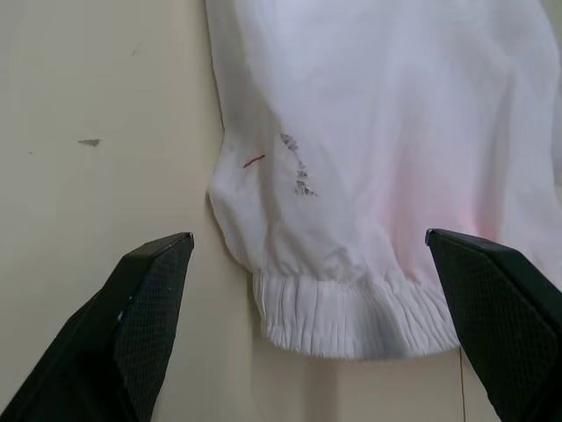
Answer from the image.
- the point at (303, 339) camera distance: 11 cm.
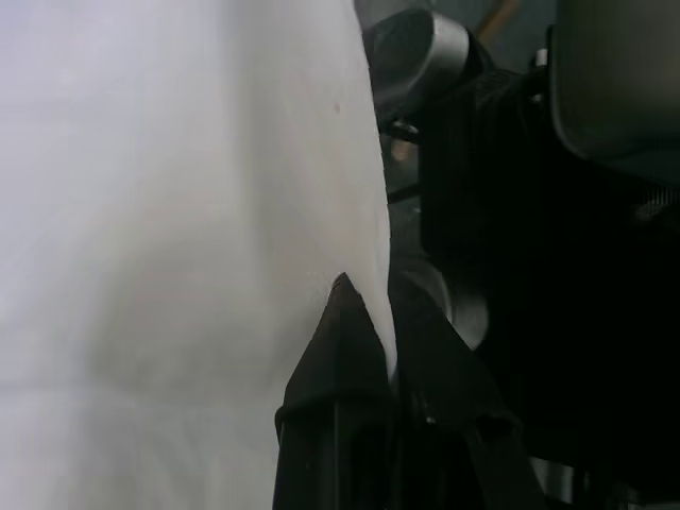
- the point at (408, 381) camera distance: 6 cm.
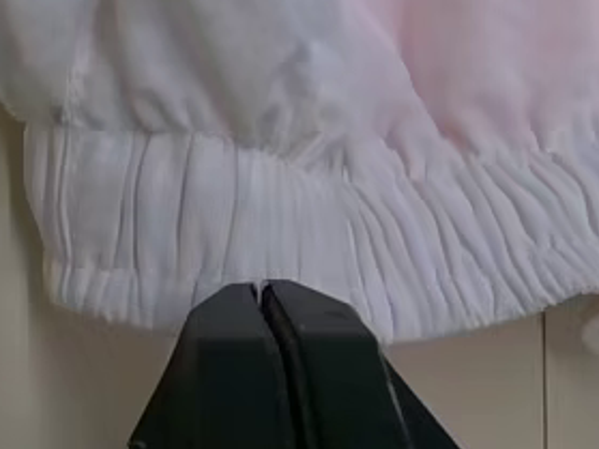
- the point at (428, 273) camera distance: 11 cm.
